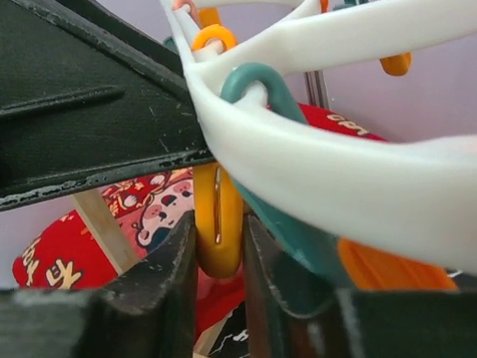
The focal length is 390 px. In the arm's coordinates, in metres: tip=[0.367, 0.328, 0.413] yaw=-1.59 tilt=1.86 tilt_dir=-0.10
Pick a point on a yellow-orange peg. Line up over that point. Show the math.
Yellow-orange peg: at (220, 219)
Going straight down, the gripper lands at: (221, 223)
Gap right in the image ≈ 0.004 m
Gap up in the image ≈ -0.017 m
Image right, in the arm's axes = (cos(yaw), sin(yaw)) = (cos(-1.59), sin(-1.59)) = (-0.019, -1.000)
Image up, in the arm's axes = (-sin(yaw), cos(yaw)) = (1.000, -0.019)
Move = gap right × image right + gap up × image up = 0.004 × (-0.019, -1.000) + (-0.017) × (1.000, -0.019) = (-0.017, -0.004) m
Target = tip + move = (0.367, 0.328) + (-0.017, -0.004) = (0.350, 0.324) m
Length of the move = √((-0.017)² + (-0.004)²) = 0.017 m
Already lined up (within 0.02 m)? 0.017 < 0.02, so yes
